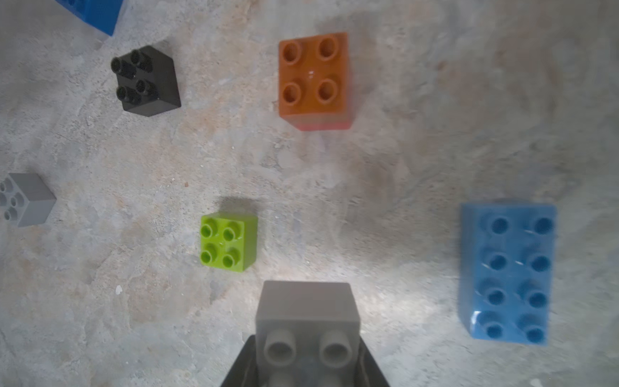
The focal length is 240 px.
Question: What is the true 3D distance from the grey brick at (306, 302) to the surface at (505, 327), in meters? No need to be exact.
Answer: 0.11 m

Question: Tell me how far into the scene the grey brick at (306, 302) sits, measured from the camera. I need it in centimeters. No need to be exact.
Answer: 8 cm

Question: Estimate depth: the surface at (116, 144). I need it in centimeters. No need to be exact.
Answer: 19 cm

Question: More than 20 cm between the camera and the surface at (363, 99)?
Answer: no

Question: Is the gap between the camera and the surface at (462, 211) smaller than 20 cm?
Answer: yes

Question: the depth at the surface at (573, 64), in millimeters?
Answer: 123 mm

